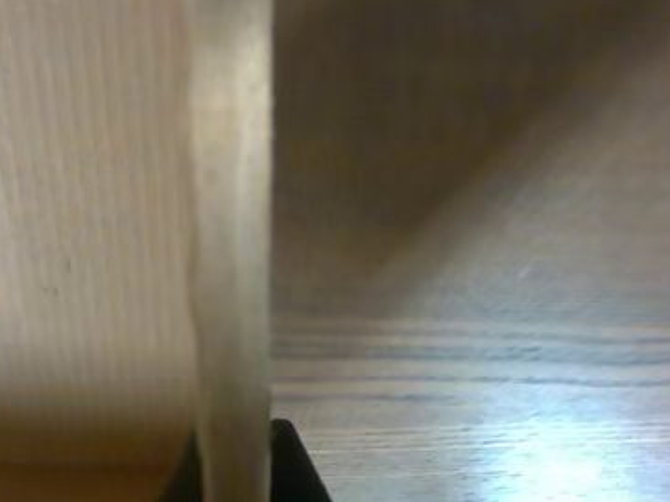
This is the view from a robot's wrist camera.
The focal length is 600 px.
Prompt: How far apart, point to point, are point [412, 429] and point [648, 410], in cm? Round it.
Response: 11 cm

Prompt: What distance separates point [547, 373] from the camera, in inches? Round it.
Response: 11 in

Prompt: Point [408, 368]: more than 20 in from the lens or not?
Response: nope

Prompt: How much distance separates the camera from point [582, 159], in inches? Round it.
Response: 11 in

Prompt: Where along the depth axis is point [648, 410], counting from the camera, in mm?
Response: 299 mm

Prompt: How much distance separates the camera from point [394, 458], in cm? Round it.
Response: 27 cm

